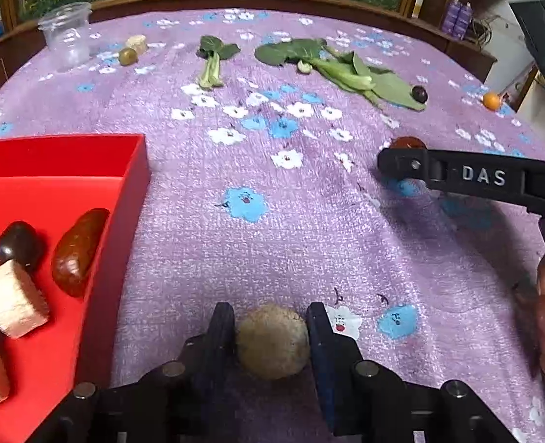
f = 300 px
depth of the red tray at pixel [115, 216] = 12 centimeters
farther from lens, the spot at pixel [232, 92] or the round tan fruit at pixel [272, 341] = the spot at pixel [232, 92]
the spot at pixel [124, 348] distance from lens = 11 centimeters
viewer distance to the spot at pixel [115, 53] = 33 centimeters
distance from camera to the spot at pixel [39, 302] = 10 centimeters
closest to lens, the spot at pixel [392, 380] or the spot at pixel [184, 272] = the spot at pixel [392, 380]
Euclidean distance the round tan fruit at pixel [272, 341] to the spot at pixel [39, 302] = 11 centimeters
